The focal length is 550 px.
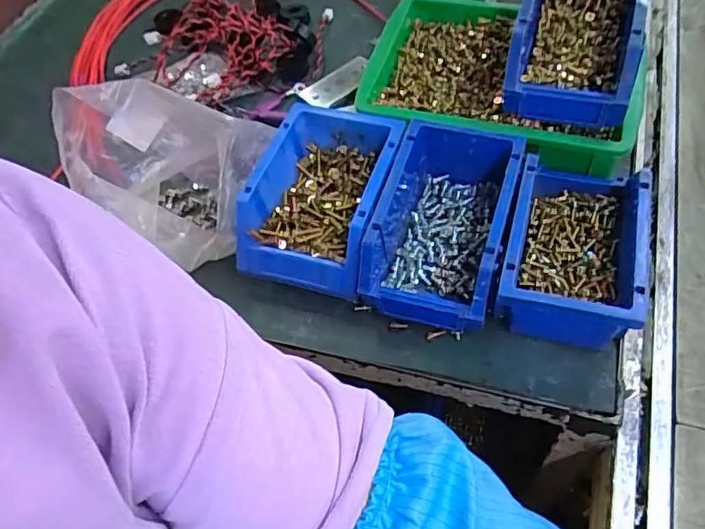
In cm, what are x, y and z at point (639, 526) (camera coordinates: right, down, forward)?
(20.6, 18.8, 36.1)

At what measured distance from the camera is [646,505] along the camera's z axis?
36.5 centimetres

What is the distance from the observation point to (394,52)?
0.574 meters

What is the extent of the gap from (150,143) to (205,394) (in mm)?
352

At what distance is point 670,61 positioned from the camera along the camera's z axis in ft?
2.051

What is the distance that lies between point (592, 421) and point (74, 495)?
0.337 metres

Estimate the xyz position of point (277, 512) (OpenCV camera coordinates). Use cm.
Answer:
(-2.9, 9.8, 21.8)

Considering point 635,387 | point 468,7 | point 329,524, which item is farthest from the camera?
point 468,7

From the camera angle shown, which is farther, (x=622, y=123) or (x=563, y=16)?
(x=563, y=16)

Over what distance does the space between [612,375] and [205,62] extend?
54.8 cm

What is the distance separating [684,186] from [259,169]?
1.350 feet

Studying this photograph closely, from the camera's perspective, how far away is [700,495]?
357 millimetres

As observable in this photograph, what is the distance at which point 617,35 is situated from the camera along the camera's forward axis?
18.57 inches

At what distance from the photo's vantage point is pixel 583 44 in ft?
1.596

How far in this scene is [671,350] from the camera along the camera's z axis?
1.382 ft

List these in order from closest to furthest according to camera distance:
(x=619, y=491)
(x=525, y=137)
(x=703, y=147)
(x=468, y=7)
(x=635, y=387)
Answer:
(x=619, y=491) < (x=635, y=387) < (x=525, y=137) < (x=703, y=147) < (x=468, y=7)

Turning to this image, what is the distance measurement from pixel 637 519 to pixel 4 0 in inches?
78.33

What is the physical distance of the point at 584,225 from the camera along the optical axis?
1.482 feet

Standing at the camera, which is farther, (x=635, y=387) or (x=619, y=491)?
(x=635, y=387)

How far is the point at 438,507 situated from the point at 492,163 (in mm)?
321

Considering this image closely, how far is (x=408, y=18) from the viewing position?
59.2 centimetres

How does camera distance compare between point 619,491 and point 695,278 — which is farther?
point 695,278

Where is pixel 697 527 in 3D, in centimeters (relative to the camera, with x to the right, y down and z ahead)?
(24.1, 18.4, 34.6)
